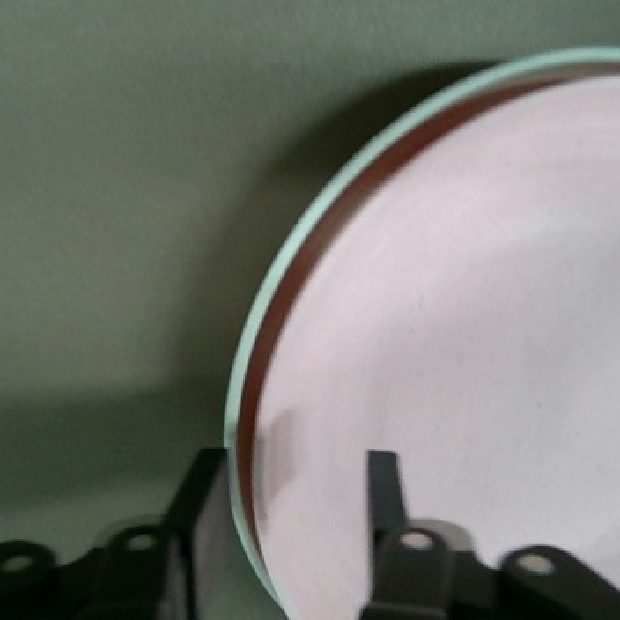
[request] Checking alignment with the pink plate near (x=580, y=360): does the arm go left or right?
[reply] Right.
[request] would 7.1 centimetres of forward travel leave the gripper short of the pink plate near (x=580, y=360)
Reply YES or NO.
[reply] NO.
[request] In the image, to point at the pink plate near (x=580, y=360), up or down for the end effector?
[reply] Up.
